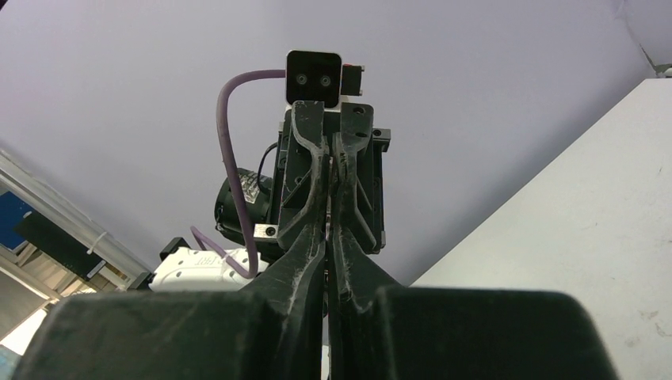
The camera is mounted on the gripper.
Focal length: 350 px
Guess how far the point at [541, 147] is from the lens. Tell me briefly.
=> 72.0 cm, roughly.
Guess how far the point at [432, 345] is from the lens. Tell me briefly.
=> 3.1 cm, roughly.
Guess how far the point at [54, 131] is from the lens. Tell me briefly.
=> 65.0 cm, roughly.
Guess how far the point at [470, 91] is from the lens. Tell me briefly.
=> 68.0 cm, roughly.
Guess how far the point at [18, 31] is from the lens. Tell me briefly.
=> 59.7 cm, roughly.
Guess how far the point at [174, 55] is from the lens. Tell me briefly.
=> 62.4 cm, roughly.
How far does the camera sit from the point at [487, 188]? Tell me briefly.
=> The camera is 74.1 cm from the point at [487, 188].
